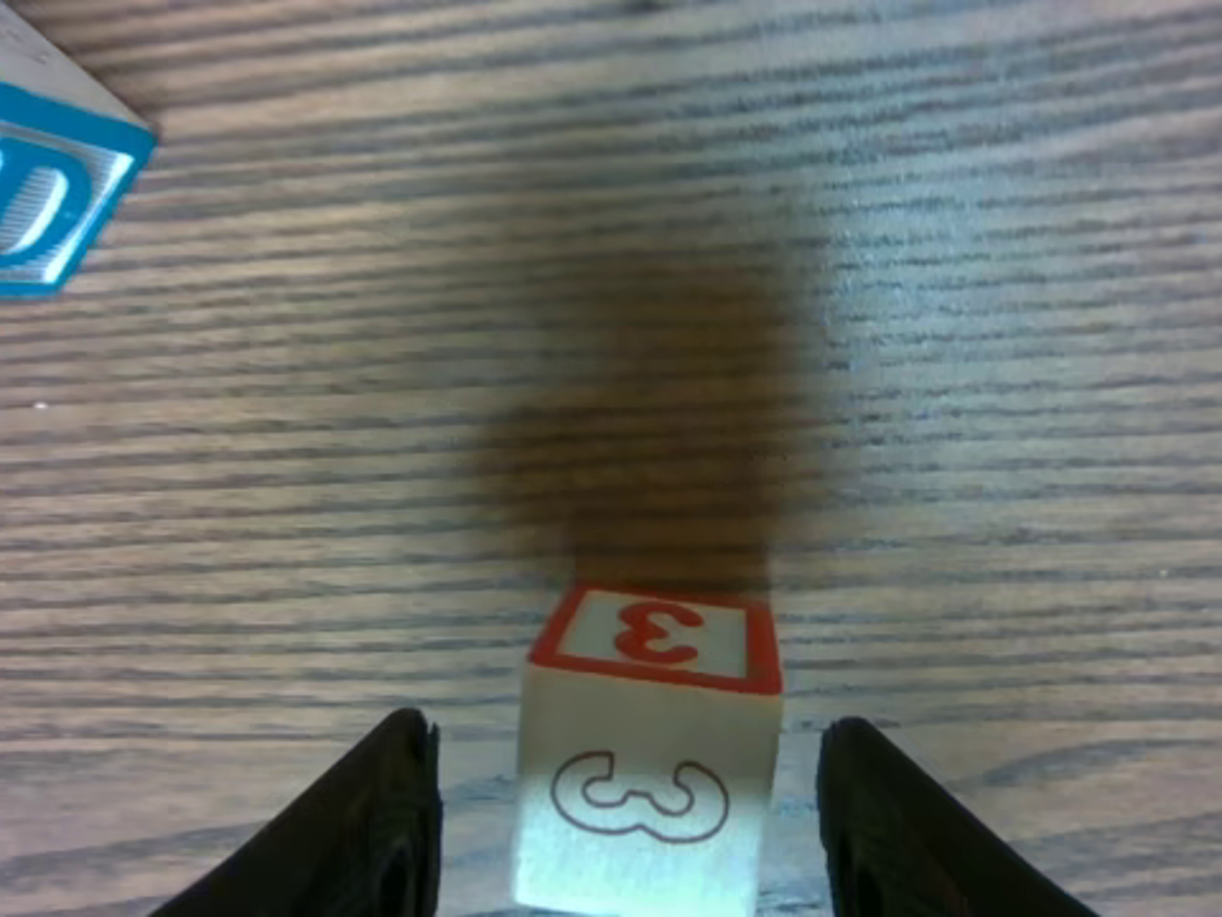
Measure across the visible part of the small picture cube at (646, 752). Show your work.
True size: about 2.8 cm
Endpoints: (520, 746), (774, 759)
Apparent size = sqrt((774 - 520)^2 + (759 - 746)^2) = 254 px
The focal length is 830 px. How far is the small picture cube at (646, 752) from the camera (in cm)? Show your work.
Distance = focal length * true size / apparent size = 830 * 2.8 / 254 = 9.1 cm
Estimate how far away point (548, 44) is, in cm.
10.9
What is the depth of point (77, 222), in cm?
11.3
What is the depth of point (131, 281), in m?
0.119
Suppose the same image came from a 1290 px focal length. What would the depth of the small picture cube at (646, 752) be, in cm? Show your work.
Distance = focal length * true size / apparent size = 1290 * 2.8 / 254 = 14.2 cm
